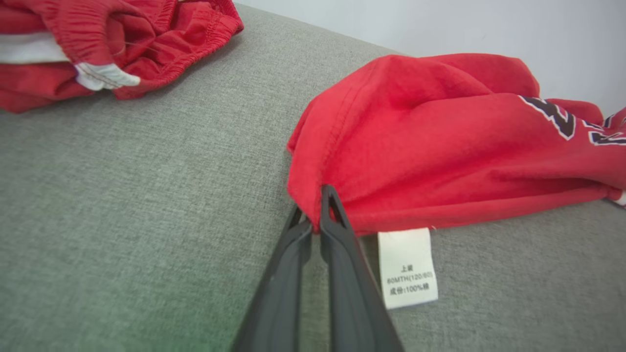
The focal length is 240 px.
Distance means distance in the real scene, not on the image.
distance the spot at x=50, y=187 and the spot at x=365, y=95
15.9 centimetres.
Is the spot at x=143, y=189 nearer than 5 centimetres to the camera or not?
No.
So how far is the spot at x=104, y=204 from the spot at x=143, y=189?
1.5 centimetres.
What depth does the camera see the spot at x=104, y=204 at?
10.1 centimetres.
